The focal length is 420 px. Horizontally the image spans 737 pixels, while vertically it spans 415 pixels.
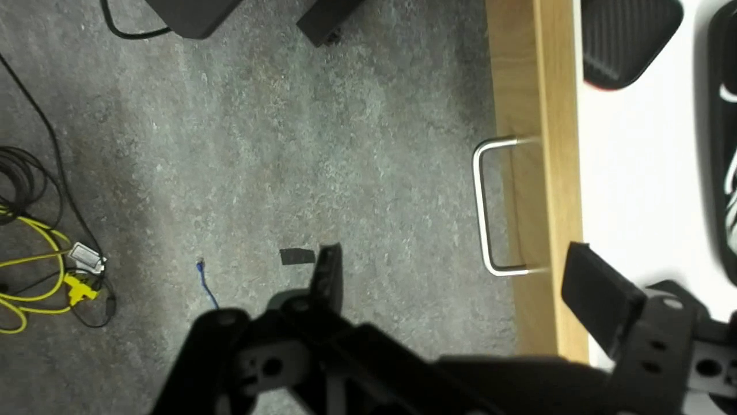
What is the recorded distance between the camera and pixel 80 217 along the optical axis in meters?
1.263

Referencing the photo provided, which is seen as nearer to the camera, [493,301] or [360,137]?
[360,137]

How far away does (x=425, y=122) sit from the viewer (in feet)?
3.493

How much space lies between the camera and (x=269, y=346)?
112mm

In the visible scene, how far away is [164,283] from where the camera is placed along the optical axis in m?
1.303

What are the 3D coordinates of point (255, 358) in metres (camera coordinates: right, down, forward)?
(-0.030, 0.039, 0.111)

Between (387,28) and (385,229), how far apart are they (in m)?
0.513

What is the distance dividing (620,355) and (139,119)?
4.233 feet

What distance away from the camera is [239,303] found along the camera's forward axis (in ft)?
4.259

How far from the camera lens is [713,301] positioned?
35.2 cm

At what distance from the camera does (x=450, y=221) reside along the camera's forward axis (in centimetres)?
113.5

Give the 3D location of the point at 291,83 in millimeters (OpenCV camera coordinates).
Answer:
(-203, -319, 1075)

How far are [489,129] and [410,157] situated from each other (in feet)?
0.682

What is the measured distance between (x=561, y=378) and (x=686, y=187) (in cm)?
32.0

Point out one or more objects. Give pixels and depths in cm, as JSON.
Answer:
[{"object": "floor", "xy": [374, 144], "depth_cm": 109.8}]

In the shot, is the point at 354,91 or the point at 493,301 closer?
the point at 354,91

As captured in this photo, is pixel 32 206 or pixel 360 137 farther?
pixel 32 206

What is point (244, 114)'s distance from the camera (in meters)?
1.113
